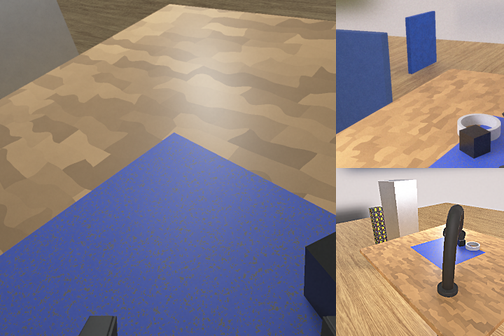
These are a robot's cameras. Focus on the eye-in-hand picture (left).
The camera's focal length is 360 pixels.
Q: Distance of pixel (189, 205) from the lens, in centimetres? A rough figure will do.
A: 24 centimetres.
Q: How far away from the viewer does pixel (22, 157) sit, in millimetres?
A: 336 millimetres.
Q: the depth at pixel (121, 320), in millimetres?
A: 195 millimetres.
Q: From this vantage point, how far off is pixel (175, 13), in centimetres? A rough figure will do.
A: 53 centimetres.
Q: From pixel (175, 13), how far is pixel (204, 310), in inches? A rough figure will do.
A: 18 inches.
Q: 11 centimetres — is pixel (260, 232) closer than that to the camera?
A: No.
